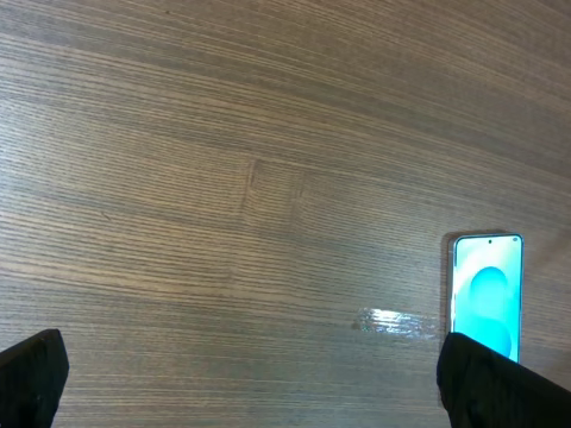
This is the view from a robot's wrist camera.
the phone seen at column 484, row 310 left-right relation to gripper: right
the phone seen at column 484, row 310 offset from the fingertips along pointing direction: 17.5 cm
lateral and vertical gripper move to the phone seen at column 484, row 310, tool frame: right: 18.4 cm / down: 13.4 cm
